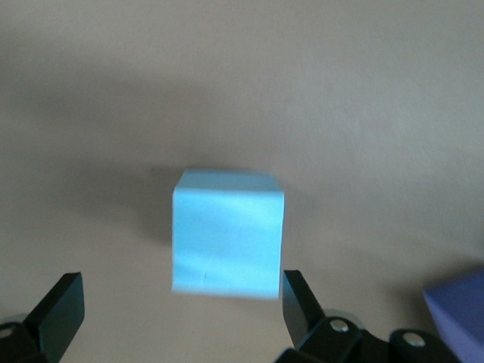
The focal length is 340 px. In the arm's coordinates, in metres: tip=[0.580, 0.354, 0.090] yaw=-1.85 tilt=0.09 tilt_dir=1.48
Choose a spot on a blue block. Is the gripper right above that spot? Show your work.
Blue block: pixel (227, 213)
Where the gripper would land: (190, 251)
Error right in the picture ≈ 0.021 m
Error up in the picture ≈ 0.023 m
Picture right, in the arm's axes = (cos(yaw), sin(yaw)) = (cos(-1.85), sin(-1.85)) = (-0.276, -0.961)
Picture up, in the arm's axes = (-sin(yaw), cos(yaw)) = (0.961, -0.276)
Move = error right × picture right + error up × picture up = 0.021 × (-0.276, -0.961) + 0.023 × (0.961, -0.276) = (0.016, -0.027) m
New position = tip + move = (0.580, 0.354) + (0.016, -0.027) = (0.596, 0.327) m
Length of the move = √(0.016² + (-0.027)²) = 0.031 m
Lined up (within 0.02 m)? 0.031 ≥ 0.02, so no
